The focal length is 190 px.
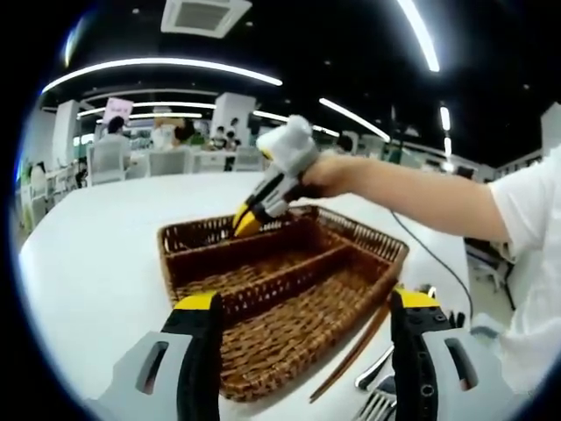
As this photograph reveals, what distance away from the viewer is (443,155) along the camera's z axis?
3166mm

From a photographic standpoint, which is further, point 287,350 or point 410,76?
point 410,76

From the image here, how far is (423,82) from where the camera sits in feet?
6.72

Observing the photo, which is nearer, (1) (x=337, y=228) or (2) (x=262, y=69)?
(1) (x=337, y=228)

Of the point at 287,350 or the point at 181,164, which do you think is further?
the point at 181,164

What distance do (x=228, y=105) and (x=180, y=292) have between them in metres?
4.20

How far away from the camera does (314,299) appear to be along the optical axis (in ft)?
0.70

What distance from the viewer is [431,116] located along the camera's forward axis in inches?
117.95

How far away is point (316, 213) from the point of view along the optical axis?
447mm

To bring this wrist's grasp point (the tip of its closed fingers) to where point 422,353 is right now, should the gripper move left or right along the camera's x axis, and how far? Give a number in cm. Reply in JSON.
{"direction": "right", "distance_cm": 5.1}

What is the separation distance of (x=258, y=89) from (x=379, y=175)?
14.267ft

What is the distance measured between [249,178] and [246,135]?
331.4 cm

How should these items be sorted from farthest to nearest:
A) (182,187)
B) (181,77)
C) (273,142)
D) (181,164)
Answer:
(181,77) → (181,164) → (182,187) → (273,142)

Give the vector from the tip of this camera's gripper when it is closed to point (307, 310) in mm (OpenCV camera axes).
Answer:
(12, 59, 71)

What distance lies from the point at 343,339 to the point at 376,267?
12.4 centimetres

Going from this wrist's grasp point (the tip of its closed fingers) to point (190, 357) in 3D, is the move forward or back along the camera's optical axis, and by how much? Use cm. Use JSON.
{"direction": "back", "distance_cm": 7.9}

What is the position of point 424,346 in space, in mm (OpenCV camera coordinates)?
(52, 54, 49)

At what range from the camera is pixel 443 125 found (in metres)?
2.97

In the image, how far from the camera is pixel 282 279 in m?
0.20

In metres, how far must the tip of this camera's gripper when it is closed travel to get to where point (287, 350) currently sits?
0.08

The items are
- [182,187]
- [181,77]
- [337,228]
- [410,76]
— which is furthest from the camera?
[181,77]

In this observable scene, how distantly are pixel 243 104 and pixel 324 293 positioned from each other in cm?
428.1

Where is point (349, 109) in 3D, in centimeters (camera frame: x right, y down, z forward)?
(117.8, -250.7, 375.1)

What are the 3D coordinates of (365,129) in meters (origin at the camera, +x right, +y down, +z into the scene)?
(1.571, -2.062, 3.904)

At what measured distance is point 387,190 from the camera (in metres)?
0.26

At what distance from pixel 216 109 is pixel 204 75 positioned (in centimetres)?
93.8

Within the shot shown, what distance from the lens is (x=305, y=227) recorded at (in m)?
0.33
